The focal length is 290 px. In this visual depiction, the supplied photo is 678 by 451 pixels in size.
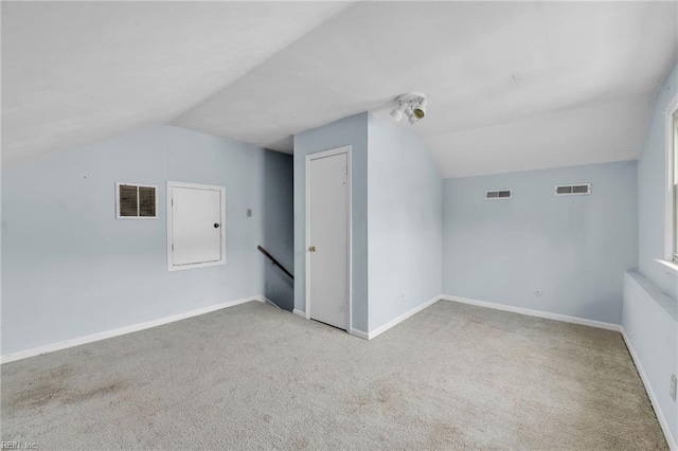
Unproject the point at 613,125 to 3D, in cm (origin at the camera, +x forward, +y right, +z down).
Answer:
(307, 293, -107)

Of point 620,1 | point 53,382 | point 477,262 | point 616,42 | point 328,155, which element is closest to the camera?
point 620,1

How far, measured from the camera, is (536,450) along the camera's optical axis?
163cm

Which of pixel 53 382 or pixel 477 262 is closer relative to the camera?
pixel 53 382

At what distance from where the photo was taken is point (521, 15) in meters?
1.65

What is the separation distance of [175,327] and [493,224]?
452cm

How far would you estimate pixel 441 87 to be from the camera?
8.34 feet

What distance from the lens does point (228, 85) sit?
2.56 metres

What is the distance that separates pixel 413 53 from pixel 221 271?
3625 mm

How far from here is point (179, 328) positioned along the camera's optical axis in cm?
341

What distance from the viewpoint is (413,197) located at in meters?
3.97

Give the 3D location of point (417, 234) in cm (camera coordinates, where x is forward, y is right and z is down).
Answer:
(408, 112, 13)

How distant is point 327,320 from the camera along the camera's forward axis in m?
3.58

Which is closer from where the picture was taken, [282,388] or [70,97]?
[70,97]

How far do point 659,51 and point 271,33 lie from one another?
261 centimetres

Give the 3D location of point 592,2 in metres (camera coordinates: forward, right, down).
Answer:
(1.55, 1.36, -1.20)

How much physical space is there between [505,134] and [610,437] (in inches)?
122

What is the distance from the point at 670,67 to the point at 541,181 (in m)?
1.88

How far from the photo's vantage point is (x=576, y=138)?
338 centimetres

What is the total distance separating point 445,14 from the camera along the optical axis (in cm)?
162

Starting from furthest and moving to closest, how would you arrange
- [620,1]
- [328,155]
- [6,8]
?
[328,155] → [620,1] → [6,8]

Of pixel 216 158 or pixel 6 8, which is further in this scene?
pixel 216 158

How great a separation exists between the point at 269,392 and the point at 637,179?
453 cm
